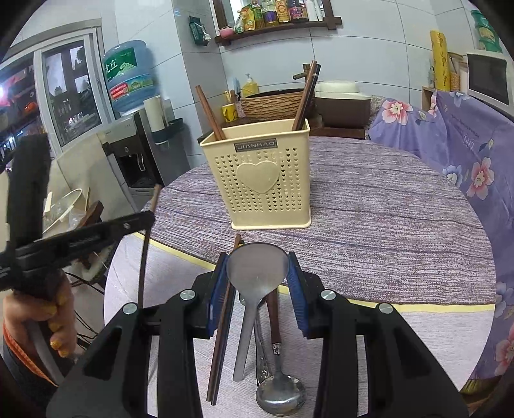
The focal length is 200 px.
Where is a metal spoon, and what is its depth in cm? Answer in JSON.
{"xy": [257, 267], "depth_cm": 11.3}
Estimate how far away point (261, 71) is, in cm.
102.6
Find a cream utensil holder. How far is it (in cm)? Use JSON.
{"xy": [259, 167], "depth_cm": 25.0}
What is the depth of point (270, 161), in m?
0.243
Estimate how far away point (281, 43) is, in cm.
87.1
